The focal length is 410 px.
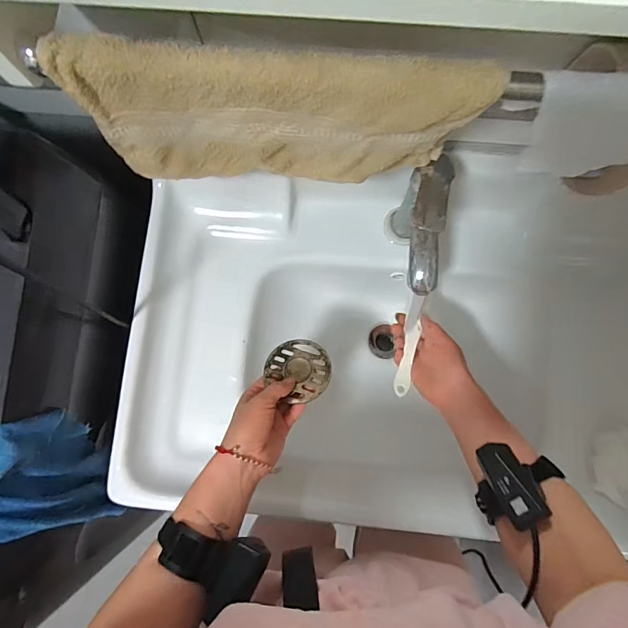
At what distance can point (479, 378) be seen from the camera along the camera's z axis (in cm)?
60.9

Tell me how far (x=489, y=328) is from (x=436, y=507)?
274 mm

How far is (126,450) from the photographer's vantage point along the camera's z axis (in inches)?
20.51

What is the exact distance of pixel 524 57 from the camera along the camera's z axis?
386 mm

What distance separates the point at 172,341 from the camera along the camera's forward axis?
562 mm

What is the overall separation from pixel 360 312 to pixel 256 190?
0.262m

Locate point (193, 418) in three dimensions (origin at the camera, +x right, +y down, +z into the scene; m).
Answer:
(-0.170, 0.148, 0.580)

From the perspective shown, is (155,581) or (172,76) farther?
(155,581)

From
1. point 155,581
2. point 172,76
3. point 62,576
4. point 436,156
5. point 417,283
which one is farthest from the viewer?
point 62,576

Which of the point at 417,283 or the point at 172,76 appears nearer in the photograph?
the point at 172,76

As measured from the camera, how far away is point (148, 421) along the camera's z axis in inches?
21.15

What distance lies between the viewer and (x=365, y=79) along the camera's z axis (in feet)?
0.934

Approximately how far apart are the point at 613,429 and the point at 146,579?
1.841ft

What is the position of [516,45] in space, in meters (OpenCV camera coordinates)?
(0.189, -0.251, 0.381)

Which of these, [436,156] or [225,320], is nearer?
[436,156]

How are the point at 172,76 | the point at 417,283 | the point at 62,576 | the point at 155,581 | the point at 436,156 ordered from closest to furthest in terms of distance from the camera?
1. the point at 172,76
2. the point at 155,581
3. the point at 436,156
4. the point at 417,283
5. the point at 62,576

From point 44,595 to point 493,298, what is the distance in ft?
2.478

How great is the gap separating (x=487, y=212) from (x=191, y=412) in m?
0.516

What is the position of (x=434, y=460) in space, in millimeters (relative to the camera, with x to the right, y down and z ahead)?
(184, 225, 626)

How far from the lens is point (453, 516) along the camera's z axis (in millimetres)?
586

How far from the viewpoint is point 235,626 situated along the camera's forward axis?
307 mm

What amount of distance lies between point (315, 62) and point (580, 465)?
0.564 meters

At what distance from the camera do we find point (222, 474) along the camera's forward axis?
1.266ft
